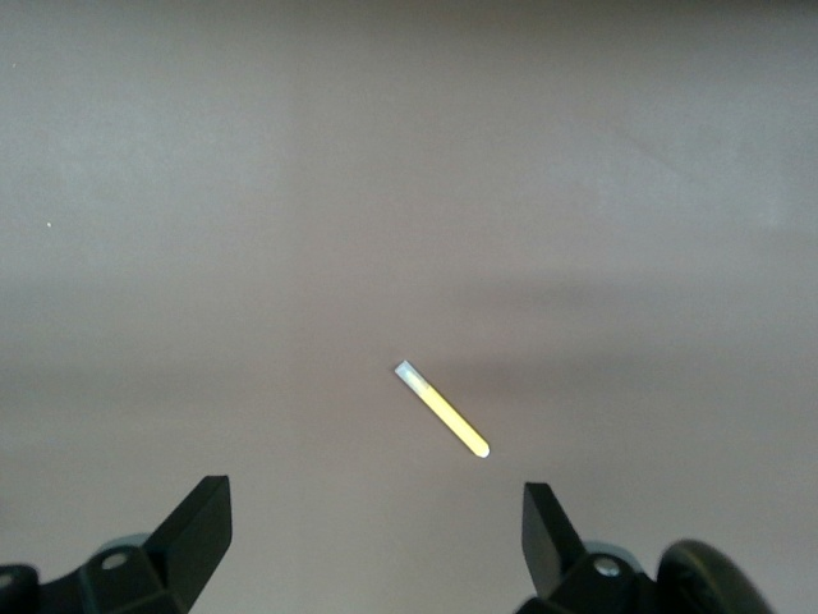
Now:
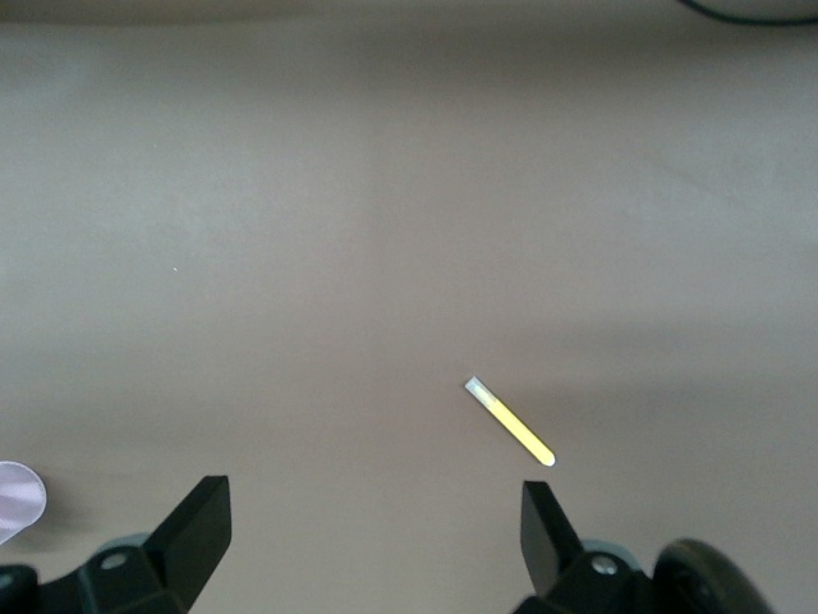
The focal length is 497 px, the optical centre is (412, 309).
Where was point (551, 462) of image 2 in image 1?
[485, 453]
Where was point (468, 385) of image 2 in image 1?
[398, 370]
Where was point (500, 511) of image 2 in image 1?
[429, 503]
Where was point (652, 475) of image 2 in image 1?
[589, 466]
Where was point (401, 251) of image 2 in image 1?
[327, 215]
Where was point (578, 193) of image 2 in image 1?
[530, 160]
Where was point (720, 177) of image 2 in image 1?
[683, 151]
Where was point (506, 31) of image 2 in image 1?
out of view
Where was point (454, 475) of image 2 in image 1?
[380, 465]
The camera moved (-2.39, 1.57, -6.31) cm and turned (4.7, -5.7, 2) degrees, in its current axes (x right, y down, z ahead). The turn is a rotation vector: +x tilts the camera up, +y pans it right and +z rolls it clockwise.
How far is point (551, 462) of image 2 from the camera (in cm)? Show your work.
In image 1: (485, 453)
Lens distortion: small
With the camera's turn undone = (485, 453) rotated by (-4.7, 5.7, -2) degrees = (545, 498)
Disparity in y = 498 - 462 = 36 px
Pixels from centre = 498 - 309 = 189 px
Depth = (focal length * move down - pixels from centre * move ahead) / disparity = (497 * 1.57 - 189 * (-6.31)) / 36 = (780.29 - (-1192.59)) / 36 = 1972.88 / 36 = 54.8 cm
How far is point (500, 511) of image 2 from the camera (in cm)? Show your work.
In image 1: (429, 503)
Lens distortion: small
With the camera's turn undone = (429, 503) rotated by (-4.7, 5.7, -2) degrees = (488, 552)
Disparity in y = 552 - 511 = 41 px
Pixels from centre = 552 - 309 = 243 px
Depth = (focal length * move down - pixels from centre * move ahead) / disparity = (497 * 1.57 - 243 * (-6.31)) / 41 = (780.29 - (-1533.33)) / 41 = 2313.62 / 41 = 56.4 cm
